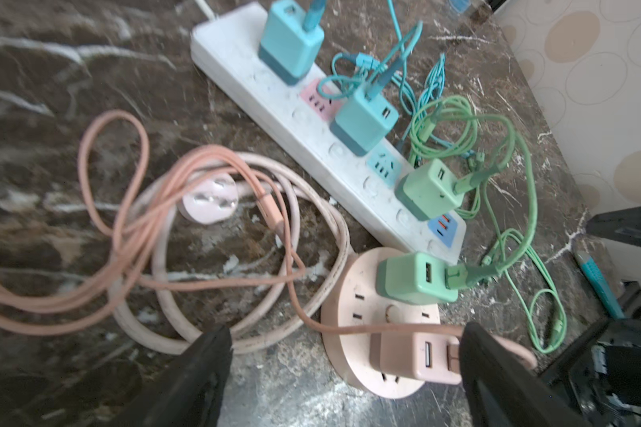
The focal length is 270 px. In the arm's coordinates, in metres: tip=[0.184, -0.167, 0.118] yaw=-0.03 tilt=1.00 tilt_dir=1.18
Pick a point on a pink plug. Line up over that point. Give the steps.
Pink plug: at (411, 358)
Where the gripper would land: (260, 334)
Offset right in the image: about 0.072 m
Offset up in the image: about -0.012 m
Image right, in the arm's axes = (cos(yaw), sin(yaw)) = (cos(-0.03), sin(-0.03)) = (1.000, -0.030)
Image up, in the arm's axes = (-sin(yaw), cos(yaw)) = (0.030, 1.000)
Move = offset right * image right + offset up * image up = 0.072 * (1.000, -0.030) + (-0.012) * (0.030, 1.000) = (0.072, -0.014) m
Target = tip + move = (0.184, -0.167) + (0.072, -0.014) = (0.256, -0.181) m
Distance to move = sqrt(0.072^2 + (-0.014)^2) = 0.073 m
Lined up already (within 0.02 m)? 0.073 >= 0.02, so no
